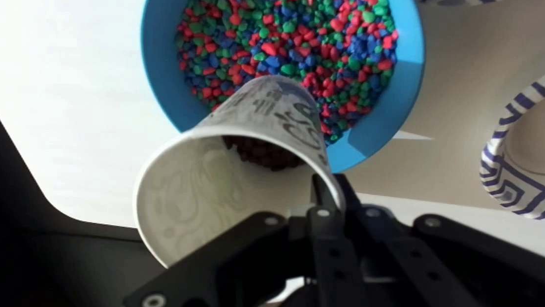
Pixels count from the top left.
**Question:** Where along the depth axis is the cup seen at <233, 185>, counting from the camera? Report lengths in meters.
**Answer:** 0.226

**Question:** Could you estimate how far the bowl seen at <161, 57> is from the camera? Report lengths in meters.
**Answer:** 0.243

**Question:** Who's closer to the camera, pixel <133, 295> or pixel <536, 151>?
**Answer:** pixel <133, 295>

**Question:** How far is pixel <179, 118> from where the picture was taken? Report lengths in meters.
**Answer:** 0.259

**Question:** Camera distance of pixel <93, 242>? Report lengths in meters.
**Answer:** 0.981

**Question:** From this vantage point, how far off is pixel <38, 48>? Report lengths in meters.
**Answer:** 0.325

